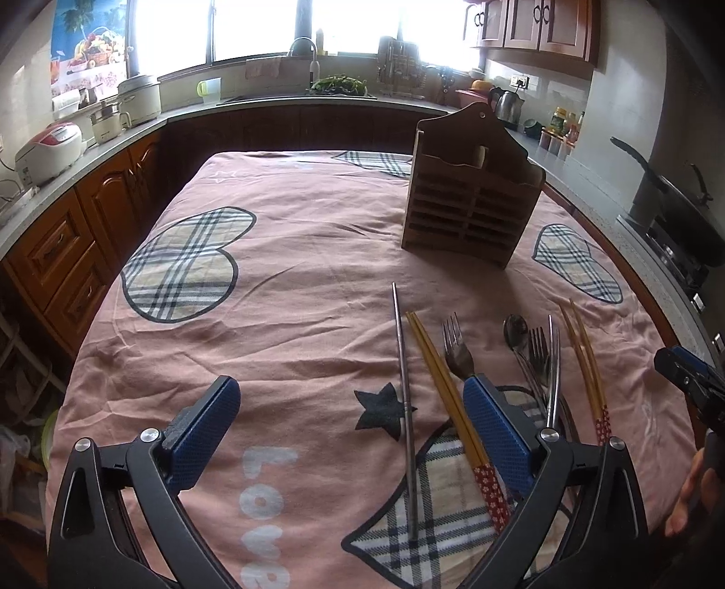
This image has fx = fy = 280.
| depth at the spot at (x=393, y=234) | 35 centimeters |
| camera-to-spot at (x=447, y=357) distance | 22 centimeters |
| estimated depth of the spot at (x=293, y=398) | 19 centimeters |
